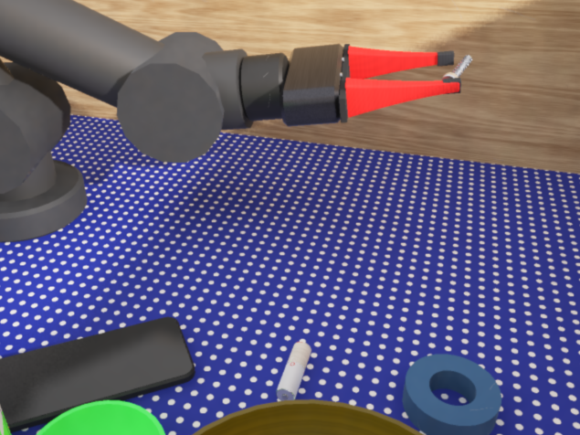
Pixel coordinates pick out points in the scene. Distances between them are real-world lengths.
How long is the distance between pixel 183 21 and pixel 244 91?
27.3 centimetres

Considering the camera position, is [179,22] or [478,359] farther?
[179,22]

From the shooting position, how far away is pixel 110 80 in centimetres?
54.5

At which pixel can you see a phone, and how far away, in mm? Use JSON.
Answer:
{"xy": [90, 371], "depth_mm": 435}

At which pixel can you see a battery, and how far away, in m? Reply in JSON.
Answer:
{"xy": [293, 372], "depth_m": 0.430}

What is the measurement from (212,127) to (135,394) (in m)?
0.256

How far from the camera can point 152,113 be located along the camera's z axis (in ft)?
1.802

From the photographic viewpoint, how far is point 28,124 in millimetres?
550

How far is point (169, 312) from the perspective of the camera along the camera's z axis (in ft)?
1.656

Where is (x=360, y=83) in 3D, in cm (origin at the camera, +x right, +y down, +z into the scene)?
(6.3, -12.0, 52.6)

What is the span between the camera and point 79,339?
46.4cm

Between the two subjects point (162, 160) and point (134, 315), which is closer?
point (134, 315)

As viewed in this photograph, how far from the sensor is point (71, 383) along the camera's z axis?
42.5 cm

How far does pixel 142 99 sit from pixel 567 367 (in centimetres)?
42.7

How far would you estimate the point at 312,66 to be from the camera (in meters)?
0.560

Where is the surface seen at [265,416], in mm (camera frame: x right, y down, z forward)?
(-15, 116, 340)

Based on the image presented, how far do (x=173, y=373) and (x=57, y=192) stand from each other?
280mm

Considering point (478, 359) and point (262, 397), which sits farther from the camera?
point (478, 359)

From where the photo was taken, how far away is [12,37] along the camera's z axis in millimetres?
518
